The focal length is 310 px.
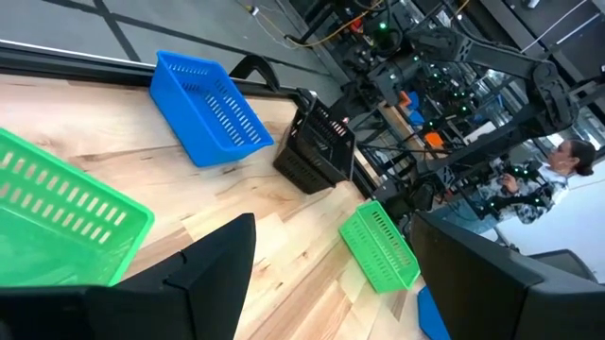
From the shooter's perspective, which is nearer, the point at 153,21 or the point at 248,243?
the point at 248,243

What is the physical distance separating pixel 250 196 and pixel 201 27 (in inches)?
108.75

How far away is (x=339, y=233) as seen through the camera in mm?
546

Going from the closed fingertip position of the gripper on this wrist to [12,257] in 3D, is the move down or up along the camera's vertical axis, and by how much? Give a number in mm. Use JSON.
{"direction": "down", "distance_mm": 38}

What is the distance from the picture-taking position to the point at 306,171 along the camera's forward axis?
0.487 m

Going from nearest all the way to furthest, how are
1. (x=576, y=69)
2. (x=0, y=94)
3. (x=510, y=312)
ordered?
(x=510, y=312), (x=0, y=94), (x=576, y=69)

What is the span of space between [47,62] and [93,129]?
76mm

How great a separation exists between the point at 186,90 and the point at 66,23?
1.681 meters

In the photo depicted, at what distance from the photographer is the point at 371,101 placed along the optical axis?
1.831 feet

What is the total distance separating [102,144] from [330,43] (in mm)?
5415

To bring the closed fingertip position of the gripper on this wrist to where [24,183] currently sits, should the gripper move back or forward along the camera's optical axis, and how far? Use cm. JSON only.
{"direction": "forward", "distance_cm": 10.1}

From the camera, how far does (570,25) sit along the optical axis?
3.736 metres

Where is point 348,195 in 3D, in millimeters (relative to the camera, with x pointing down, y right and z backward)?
(50, 93, -669)

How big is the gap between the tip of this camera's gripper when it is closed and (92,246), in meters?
0.226

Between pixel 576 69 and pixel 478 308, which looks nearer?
pixel 478 308

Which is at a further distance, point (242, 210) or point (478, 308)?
point (242, 210)

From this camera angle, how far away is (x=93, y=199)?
22.3cm

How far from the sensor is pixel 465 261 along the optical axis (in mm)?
75

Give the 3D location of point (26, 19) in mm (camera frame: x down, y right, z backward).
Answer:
(-713, -1291, -1408)

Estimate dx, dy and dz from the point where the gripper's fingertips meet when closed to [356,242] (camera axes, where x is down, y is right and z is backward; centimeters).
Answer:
(10.0, 7.8, -41.8)

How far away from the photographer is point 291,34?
483.8 cm

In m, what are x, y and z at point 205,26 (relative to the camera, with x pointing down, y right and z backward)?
(-1.338, -0.914, -2.781)

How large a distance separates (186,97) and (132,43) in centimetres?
190.7

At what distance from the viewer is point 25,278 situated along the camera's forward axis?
0.204 metres

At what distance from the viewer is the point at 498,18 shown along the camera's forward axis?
13.367 feet

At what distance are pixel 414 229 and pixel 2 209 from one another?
0.277m

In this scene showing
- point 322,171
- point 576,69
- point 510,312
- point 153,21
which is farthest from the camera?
point 576,69
